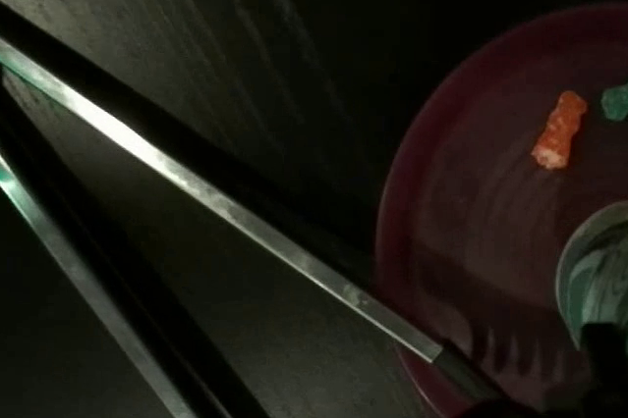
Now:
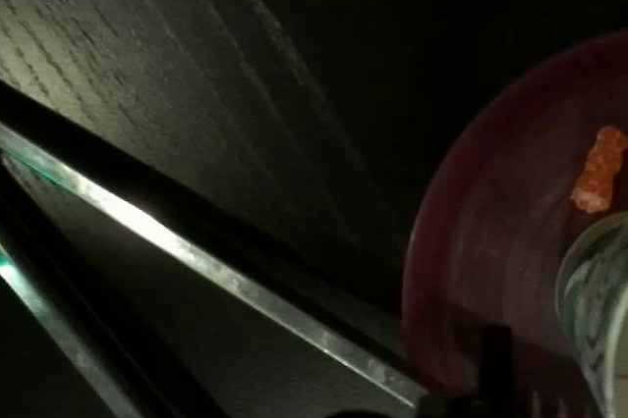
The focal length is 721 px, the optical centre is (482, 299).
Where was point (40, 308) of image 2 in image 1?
[38, 220]
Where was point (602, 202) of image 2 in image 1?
[560, 159]
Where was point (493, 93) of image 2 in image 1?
[468, 54]
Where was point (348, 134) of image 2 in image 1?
[333, 82]
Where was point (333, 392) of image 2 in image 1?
[306, 320]
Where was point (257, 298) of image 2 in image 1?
[246, 223]
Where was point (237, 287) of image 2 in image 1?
[227, 211]
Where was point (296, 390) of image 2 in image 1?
[272, 316]
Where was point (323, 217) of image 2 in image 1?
[306, 157]
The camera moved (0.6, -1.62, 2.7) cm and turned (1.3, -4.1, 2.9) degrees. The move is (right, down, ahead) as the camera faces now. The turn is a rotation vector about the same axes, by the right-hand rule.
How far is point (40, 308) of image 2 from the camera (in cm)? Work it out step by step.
In image 1: (38, 220)
Lens distortion: small
With the camera's turn undone = (38, 220) rotated by (-1.3, 4.1, -2.9) degrees = (104, 260)
Parallax in x = 104 − 40 = 64 px
Pixels from centre = 104 − 482 = -378 px
Depth = (focal length × move right − pixels from centre × move ahead) / parallax = (721 × 0.6 − (-378) × 2.7) / 64 = (432.6 − (-1020.6)) / 64 = 1453.2 / 64 = 22.7 cm
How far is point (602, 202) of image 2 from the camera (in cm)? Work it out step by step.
In image 1: (560, 159)
Lens distortion: small
With the camera's turn undone = (560, 159) rotated by (-1.3, 4.1, -2.9) degrees = (605, 169)
Parallax in y = 169 − 202 = -33 px
Pixels from centre = 169 − 299 = -130 px
Depth = (focal length × move down − pixels from centre × move ahead) / parallax = (721 × (-1.62) − (-130) × 2.7) / (-33) = (-1168.02 − (-351)) / (-33) = -817.02 / (-33) = 24.8 cm
